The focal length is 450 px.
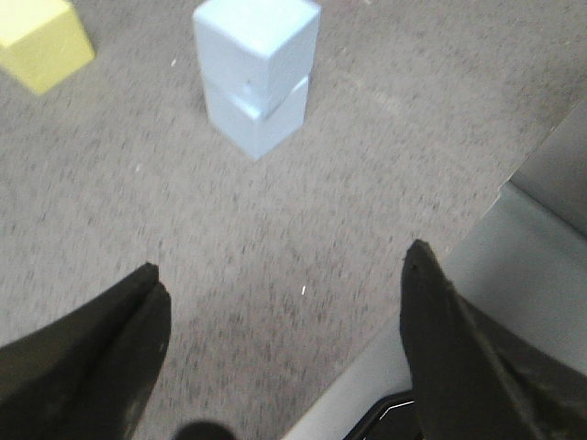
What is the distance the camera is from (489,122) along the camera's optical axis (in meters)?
0.411

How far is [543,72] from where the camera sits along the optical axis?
0.444 meters

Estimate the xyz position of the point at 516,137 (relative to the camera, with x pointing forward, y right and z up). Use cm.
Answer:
(40.5, 19.9, 5.6)

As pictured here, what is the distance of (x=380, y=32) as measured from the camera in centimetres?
45.7

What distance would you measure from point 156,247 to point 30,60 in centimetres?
18.4

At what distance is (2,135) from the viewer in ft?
1.214

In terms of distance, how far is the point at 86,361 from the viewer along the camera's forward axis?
7.5 centimetres

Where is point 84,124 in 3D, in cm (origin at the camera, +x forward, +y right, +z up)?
(38.1, -17.6, 6.4)

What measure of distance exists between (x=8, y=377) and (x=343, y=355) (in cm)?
26.8

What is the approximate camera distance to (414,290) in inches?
4.41

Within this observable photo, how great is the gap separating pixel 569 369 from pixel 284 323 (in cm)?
25.4

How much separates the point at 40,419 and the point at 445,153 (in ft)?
1.230

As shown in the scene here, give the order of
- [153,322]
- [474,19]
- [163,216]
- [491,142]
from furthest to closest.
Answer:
[474,19] > [491,142] > [163,216] > [153,322]

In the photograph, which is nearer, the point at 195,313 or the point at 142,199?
the point at 195,313

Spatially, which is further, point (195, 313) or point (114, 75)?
point (114, 75)

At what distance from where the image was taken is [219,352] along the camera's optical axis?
0.302 m

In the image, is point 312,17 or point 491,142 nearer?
point 312,17

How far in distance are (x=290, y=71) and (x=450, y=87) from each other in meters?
0.191

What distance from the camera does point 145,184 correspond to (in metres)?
0.358

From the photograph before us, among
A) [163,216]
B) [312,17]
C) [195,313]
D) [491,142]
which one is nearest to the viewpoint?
[312,17]

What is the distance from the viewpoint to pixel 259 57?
27.3 centimetres

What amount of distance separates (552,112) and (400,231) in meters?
0.201

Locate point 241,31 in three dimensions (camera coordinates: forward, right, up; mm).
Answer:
(276, -32, 103)
